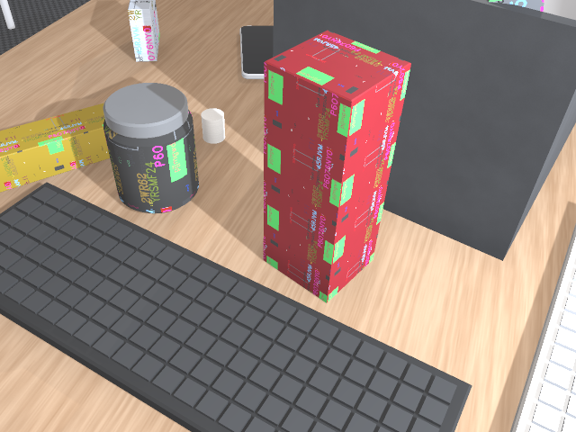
Report the depth value at the keyboard @ x=202, y=331. Round it.
About 43 centimeters.
Find the distance between the spot at pixel x=295, y=213 and the camera. Round it.
It's about 44 centimeters away.
I want the depth gap: how far behind the spot at pixel x=465, y=390 is the jar @ x=151, y=147? Round it.
It's 9 centimeters deeper.
Tell me how far into the scene the spot at pixel x=510, y=184 sits, measured from the camera. Round it.
Estimated at 47 centimeters.
How far from the camera would you say the box @ x=328, y=157 is? Round it.
39 centimeters.
Camera distance of the spot at pixel x=549, y=333? Round it.
Estimated at 45 centimeters.
